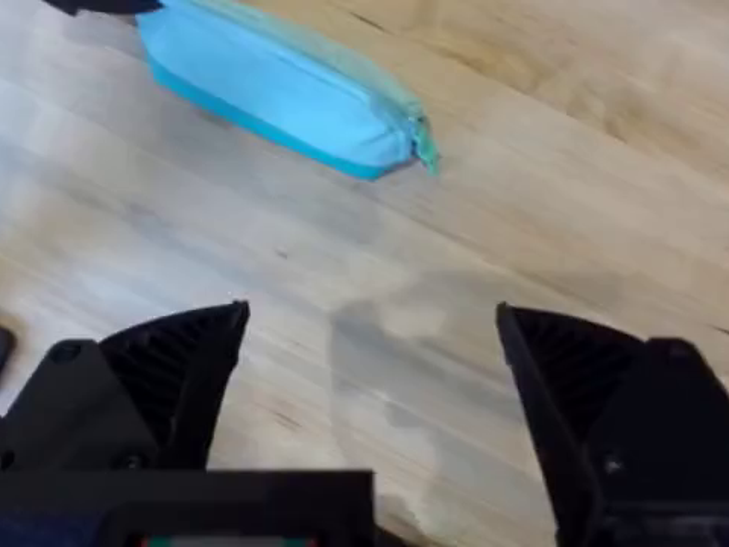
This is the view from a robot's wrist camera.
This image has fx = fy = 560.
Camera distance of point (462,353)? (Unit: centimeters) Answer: about 46.8 centimeters
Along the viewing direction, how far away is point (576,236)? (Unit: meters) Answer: about 0.462 meters
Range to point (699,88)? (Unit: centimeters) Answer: about 45.6 centimeters
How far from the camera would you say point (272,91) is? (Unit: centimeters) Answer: about 40.9 centimeters
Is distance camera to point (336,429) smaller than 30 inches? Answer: yep
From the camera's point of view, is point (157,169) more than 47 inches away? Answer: nope
